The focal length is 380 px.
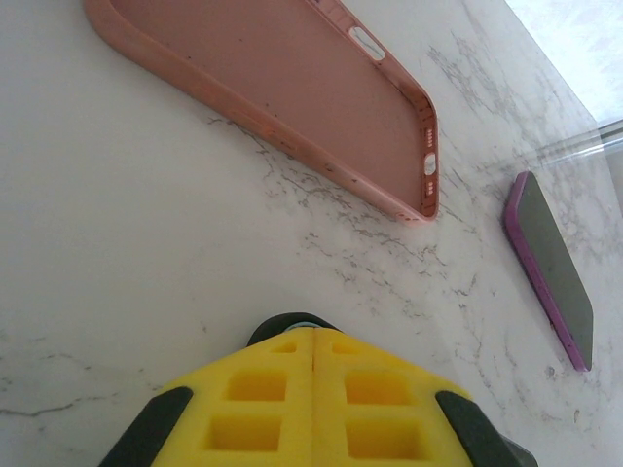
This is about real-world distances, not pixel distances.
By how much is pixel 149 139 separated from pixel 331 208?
0.07m

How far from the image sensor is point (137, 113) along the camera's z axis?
0.322 ft

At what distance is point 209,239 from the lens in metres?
0.10

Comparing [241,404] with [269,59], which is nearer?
[241,404]

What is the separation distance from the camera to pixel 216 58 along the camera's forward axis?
0.383 ft

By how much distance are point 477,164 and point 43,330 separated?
0.786ft

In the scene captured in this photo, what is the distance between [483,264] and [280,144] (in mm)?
148

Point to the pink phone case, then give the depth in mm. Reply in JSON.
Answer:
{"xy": [283, 91], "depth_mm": 134}

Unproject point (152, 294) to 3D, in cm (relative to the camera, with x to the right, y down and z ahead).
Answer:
(-3.8, 1.5, 9.0)

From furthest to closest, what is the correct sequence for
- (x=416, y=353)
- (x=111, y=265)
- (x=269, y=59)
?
1. (x=416, y=353)
2. (x=269, y=59)
3. (x=111, y=265)

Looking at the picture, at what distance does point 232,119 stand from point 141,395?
79 millimetres

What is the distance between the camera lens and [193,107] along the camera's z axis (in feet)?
0.36

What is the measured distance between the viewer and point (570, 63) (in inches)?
19.57

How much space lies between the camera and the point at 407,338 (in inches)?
6.01

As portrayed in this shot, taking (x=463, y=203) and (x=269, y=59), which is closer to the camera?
(x=269, y=59)

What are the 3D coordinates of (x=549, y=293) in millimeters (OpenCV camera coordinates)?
(161, 41, 253)

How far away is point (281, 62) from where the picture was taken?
136mm

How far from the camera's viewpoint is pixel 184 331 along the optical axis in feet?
0.31
